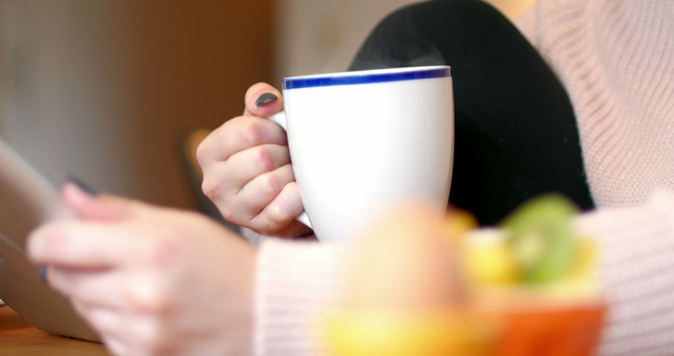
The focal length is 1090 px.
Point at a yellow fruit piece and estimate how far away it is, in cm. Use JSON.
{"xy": [489, 259], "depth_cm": 43.7}
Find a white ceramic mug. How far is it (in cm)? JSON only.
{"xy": [369, 143], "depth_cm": 69.2}
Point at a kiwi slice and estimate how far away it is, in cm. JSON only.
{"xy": [542, 237], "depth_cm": 43.1}
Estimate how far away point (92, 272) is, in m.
0.54
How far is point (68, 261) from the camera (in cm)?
52.4
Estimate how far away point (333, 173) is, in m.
0.71
